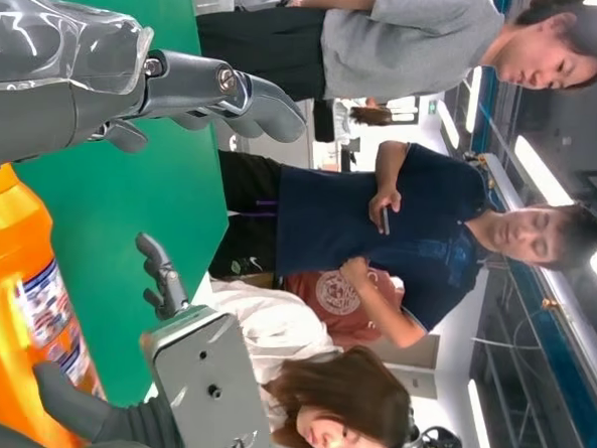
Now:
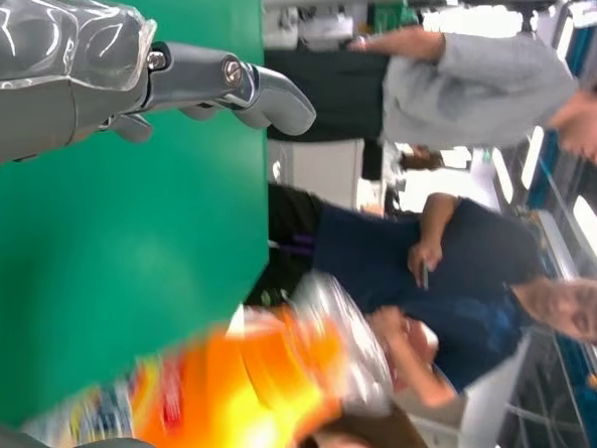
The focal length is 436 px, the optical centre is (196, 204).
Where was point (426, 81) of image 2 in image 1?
[362, 30]
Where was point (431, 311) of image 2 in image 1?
[395, 256]
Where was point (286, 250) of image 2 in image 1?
[249, 216]
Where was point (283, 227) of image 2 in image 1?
[245, 195]
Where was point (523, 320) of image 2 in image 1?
[479, 254]
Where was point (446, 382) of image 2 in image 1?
[417, 323]
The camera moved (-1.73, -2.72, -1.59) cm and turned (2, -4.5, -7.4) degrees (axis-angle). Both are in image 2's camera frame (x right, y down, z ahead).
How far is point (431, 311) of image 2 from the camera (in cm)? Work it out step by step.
Match in image 1: (395, 256)
Lens distortion: small
Corrected for the turn = (395, 256) rotated by (-2, 4.5, 7.4) degrees = (429, 303)
Disparity in y = 303 - 311 = -8 px, too small to triangulate
Depth by eye ~ 129.9 cm
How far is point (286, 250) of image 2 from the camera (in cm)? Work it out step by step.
Match in image 1: (249, 216)
Lens distortion: small
Corrected for the turn = (249, 216) rotated by (-2, 4.5, 7.4) degrees = (281, 241)
Disparity in y = 241 - 250 = -9 px, too small to triangulate
Depth by eye ~ 144.6 cm
